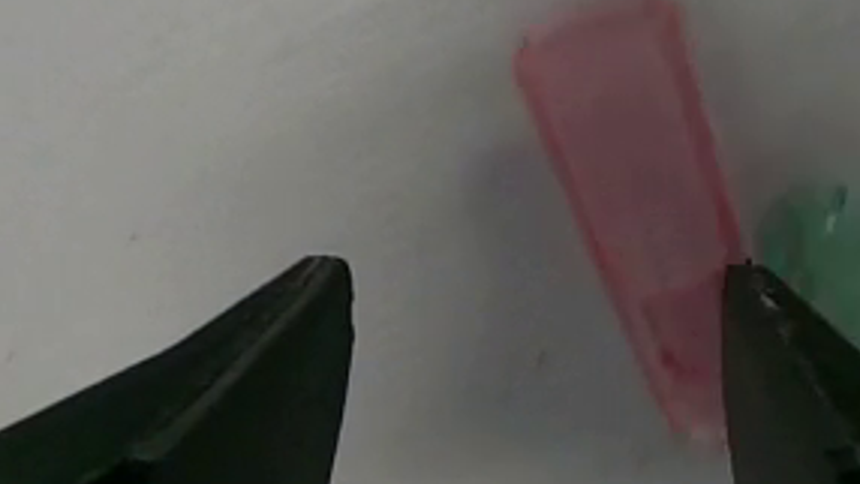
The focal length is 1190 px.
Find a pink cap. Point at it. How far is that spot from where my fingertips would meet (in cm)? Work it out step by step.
Where the fingertips would meet: pixel (530, 289), depth ≈ 14.9 cm
Pink cap: pixel (605, 76), depth ≈ 19.5 cm
Forward = object depth − fingertip depth = 19.5 − 14.9 = 4.6 cm
Right of the fingertips ≈ 1.1 cm
Down from the fingertips ≈ -3.0 cm
Distance = √(forward² + right² + down²) = √(4.6² + 1.1² + (-3.0)²) = 5.6 cm
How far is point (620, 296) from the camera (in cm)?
21.2
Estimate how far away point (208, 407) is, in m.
0.095
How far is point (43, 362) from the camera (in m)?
0.214
